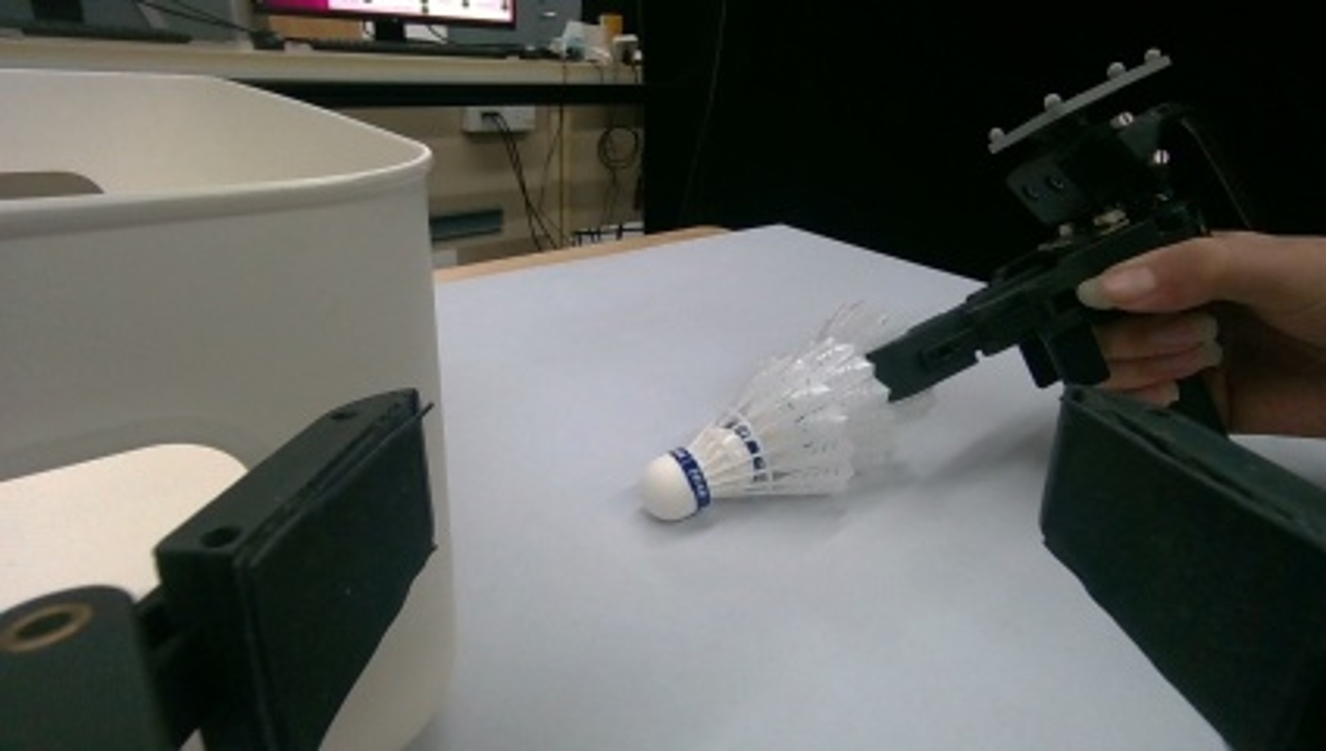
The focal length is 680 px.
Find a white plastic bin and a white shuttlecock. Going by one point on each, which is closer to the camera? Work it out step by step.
White plastic bin: pixel (217, 286), depth ~ 9.8 cm
White shuttlecock: pixel (802, 433), depth ~ 27.0 cm
Depths: 9.8 < 27.0
Closer to the camera: white plastic bin
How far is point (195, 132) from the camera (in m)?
0.27
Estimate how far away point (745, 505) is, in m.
0.28
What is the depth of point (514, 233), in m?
1.72
